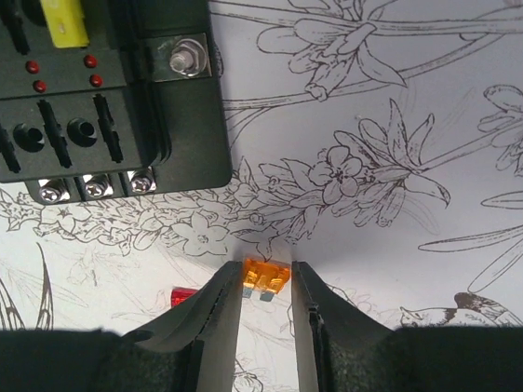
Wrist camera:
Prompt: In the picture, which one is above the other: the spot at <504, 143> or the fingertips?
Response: the spot at <504, 143>

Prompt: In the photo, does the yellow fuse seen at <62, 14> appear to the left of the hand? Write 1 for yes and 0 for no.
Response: 1

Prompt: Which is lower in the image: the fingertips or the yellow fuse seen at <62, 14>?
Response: the fingertips

